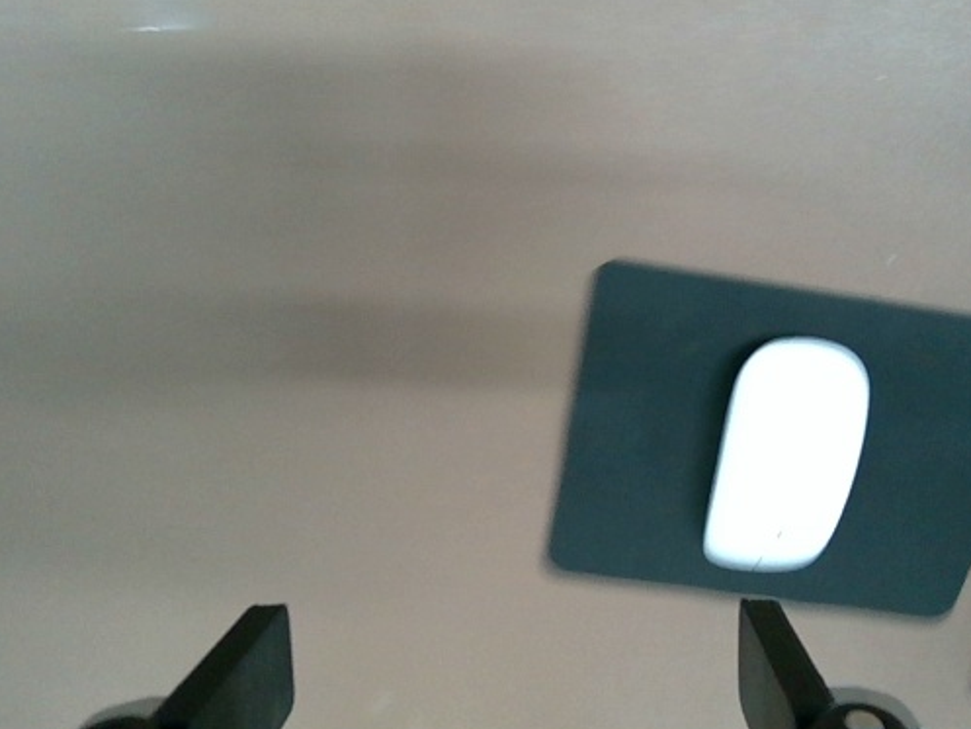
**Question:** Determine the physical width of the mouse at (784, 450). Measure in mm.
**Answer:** About 60 millimeters, judging by the image.

